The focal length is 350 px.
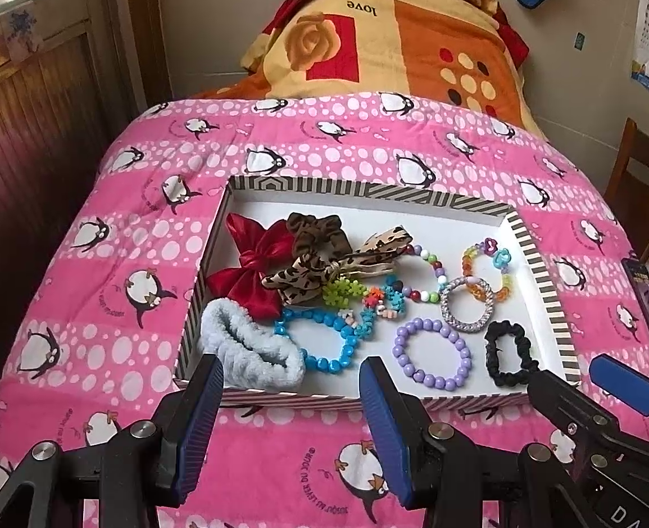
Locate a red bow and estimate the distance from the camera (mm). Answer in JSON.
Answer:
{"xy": [251, 267], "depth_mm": 286}

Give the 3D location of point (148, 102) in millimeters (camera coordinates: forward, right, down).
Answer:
(644, -384, -372)

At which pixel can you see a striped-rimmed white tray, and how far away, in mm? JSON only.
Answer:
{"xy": [541, 274], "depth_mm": 307}

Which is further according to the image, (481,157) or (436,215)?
(481,157)

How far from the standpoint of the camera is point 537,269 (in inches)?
12.39

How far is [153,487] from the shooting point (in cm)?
5.8

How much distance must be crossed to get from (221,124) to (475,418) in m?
0.47

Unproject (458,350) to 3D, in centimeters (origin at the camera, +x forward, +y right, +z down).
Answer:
(27.3, 11.5, 7.1)

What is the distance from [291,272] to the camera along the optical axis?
0.827ft

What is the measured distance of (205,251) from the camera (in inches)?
10.85

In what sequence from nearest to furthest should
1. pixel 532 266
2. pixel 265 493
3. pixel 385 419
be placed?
1. pixel 385 419
2. pixel 265 493
3. pixel 532 266

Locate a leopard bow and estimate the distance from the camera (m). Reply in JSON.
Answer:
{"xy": [334, 267], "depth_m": 0.294}

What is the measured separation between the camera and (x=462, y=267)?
33.4 centimetres

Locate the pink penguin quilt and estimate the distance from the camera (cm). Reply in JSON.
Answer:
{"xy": [114, 342], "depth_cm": 24.3}

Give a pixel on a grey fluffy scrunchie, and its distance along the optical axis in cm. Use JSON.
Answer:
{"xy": [249, 347], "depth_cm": 22.1}

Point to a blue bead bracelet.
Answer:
(317,338)

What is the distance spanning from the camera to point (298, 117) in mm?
472

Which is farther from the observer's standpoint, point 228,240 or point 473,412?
point 228,240

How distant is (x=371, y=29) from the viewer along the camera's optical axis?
509mm

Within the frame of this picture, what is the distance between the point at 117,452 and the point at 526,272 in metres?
0.38

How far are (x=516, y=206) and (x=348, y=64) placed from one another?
1.108 feet

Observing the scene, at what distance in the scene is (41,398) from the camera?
198 mm

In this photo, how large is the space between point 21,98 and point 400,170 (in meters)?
0.53
